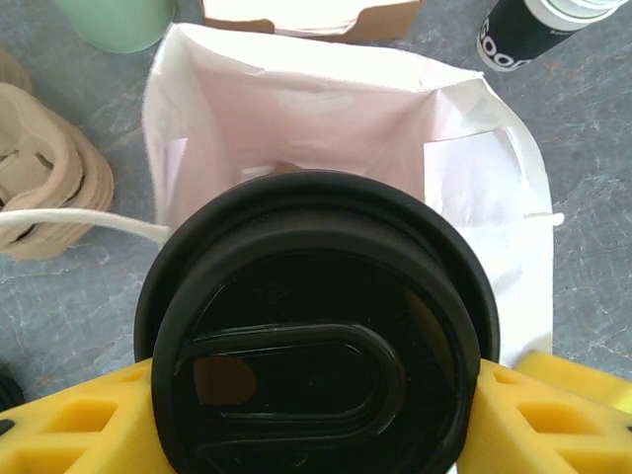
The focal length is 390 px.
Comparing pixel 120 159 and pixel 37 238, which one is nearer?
pixel 37 238

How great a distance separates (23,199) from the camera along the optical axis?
25.4 cm

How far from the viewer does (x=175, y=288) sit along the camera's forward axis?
0.093m

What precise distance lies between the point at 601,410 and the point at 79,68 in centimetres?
46.4

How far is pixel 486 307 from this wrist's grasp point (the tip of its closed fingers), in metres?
0.045

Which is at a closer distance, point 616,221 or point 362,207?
point 362,207

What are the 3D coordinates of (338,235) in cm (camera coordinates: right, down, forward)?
(0.5, 0.0, 7.6)

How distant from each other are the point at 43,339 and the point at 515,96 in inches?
21.28

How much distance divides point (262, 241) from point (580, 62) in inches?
20.34

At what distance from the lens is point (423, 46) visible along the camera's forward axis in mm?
417

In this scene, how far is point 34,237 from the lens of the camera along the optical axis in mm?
278

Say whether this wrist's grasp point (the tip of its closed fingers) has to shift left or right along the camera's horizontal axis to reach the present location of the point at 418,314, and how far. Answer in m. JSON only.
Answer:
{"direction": "right", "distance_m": 0.022}

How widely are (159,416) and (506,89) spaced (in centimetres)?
46.7

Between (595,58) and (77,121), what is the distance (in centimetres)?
56.3

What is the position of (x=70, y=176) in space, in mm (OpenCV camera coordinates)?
(-166, -43, 265)

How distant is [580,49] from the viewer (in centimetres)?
43.6

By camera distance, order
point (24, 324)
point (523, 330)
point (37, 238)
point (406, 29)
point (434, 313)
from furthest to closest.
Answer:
point (406, 29) > point (24, 324) > point (37, 238) > point (523, 330) > point (434, 313)

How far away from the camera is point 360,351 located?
0.279ft

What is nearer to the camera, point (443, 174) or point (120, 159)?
point (443, 174)

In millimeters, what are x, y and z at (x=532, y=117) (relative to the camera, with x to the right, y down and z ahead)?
(244, -133, 424)

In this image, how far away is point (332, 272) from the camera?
85mm

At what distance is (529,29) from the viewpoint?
346 mm

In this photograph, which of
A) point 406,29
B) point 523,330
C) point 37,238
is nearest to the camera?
point 523,330

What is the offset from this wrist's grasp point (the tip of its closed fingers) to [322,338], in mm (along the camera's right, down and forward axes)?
(1, -13, -11)

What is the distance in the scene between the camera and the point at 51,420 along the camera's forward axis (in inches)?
2.67

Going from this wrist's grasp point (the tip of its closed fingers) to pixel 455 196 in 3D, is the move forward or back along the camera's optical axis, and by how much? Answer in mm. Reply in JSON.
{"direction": "forward", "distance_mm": 64}

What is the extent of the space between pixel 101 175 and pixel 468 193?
272mm
